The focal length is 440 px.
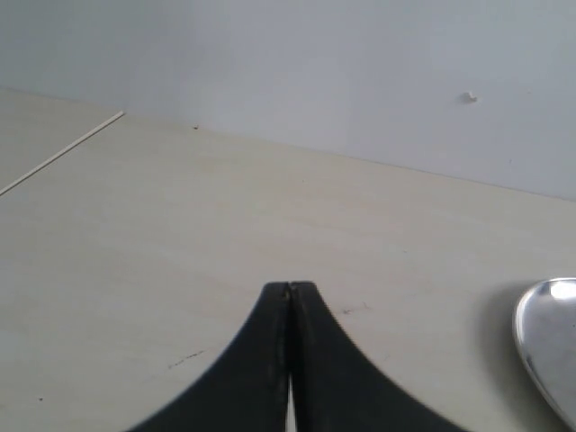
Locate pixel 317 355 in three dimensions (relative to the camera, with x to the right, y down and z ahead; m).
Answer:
(0.006, 0.029, 0.080)

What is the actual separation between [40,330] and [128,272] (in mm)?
86

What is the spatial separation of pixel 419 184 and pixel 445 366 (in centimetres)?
33.6

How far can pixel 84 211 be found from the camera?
1.583ft

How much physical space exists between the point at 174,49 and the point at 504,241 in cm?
52.7

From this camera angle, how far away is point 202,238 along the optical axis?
0.467 meters

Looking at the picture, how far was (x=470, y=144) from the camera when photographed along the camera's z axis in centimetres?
66.0

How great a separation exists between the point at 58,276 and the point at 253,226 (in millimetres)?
198

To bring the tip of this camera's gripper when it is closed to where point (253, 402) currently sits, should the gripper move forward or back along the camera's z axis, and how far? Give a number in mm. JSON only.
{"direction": "back", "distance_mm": 54}

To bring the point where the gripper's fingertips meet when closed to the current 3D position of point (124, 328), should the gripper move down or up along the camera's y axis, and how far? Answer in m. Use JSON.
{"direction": "down", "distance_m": 0.073}

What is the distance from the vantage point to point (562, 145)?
2.092 ft

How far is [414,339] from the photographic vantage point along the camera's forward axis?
38.4cm

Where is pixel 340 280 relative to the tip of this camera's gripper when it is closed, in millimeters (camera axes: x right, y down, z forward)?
(52, 52, 319)

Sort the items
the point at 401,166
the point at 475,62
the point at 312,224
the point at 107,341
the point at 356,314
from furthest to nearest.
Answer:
the point at 401,166, the point at 475,62, the point at 312,224, the point at 356,314, the point at 107,341

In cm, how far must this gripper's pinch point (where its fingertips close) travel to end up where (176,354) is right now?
25.2

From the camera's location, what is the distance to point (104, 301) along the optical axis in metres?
0.375

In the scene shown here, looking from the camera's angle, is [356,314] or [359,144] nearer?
[356,314]

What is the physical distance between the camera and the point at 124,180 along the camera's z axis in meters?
0.550

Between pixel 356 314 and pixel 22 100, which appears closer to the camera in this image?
pixel 356 314

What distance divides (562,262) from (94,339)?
1.640 ft

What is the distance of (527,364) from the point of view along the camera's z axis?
357mm

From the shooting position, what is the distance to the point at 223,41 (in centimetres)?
64.6

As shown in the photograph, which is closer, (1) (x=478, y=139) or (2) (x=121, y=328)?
(2) (x=121, y=328)

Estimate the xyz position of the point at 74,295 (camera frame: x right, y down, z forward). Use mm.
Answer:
(-179, 84, 376)

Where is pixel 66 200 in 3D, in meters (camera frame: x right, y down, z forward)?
(-0.244, 0.005, 0.495)

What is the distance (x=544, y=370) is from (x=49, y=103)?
0.757 metres

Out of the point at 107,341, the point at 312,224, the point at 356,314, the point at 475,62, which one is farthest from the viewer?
the point at 475,62
